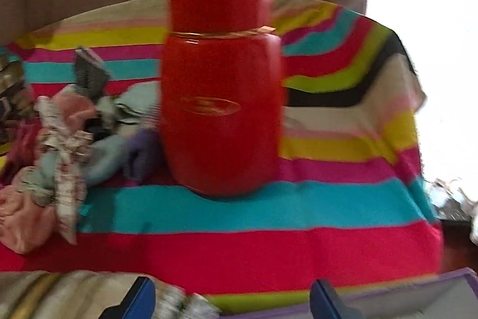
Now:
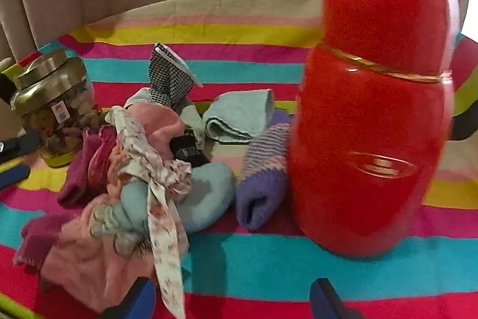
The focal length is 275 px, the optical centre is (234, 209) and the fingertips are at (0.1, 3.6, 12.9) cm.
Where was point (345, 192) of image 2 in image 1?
[193, 135]
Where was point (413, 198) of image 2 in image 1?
[267, 143]
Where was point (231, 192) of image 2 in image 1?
[121, 154]
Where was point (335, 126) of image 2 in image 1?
[182, 85]
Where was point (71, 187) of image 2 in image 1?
[8, 164]
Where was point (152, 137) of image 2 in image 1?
[69, 119]
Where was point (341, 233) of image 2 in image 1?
[201, 174]
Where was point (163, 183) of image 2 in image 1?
[69, 148]
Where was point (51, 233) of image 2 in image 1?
out of view
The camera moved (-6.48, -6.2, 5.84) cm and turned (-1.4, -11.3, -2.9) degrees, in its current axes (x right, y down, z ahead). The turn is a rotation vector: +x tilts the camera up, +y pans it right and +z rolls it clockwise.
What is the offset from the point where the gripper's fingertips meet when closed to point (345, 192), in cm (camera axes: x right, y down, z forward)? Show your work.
In image 1: (193, 135)
Lens distortion: too large to triangulate
Estimated depth ≈ 18.3 cm
Right of the camera ≈ 7.9 cm
Down from the camera ≈ -1.2 cm
Offset = (right, down, depth) − fingertips = (7.9, -1.2, 18.3) − (0.1, 3.6, 12.9) = (7.8, -4.8, 5.4) cm
Between the fingers? no
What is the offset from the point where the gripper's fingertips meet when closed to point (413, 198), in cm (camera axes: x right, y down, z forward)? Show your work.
In image 1: (267, 143)
Lens distortion: too large to triangulate
Estimated depth ≈ 17.0 cm
Right of the camera ≈ 13.2 cm
Down from the camera ≈ -0.8 cm
Offset = (right, down, depth) − fingertips = (13.2, -0.8, 17.0) − (0.1, 3.6, 12.9) = (13.1, -4.4, 4.1) cm
Between the fingers? no
